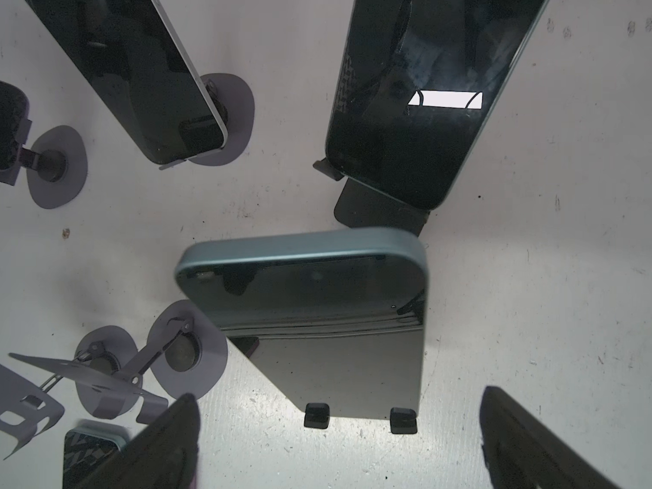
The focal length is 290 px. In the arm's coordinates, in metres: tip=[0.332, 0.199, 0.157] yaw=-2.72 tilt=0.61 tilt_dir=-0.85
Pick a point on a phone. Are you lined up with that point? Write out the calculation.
Phone: at (103, 16)
Where the gripper would land if lowered straight down: (356, 334)
Error right in the picture ≈ -0.141 m
Error up in the picture ≈ 0.186 m
Picture right, in the arm's axes = (cos(yaw), sin(yaw)) = (cos(-2.72), sin(-2.72)) = (-0.912, -0.409)
Picture up, in the arm's axes = (-sin(yaw), cos(yaw)) = (0.409, -0.912)
Move = error right * picture right + error up * picture up = -0.141 * (-0.912, -0.409) + 0.186 * (0.409, -0.912) = (0.205, -0.112) m
Goal = tip + move = (0.332, 0.199) + (0.205, -0.112) = (0.537, 0.087) m
Distance to move = sqrt(0.205^2 + (-0.112)^2) = 0.234 m
Lined up (within 0.02 m)? 0.234 >= 0.02, so no
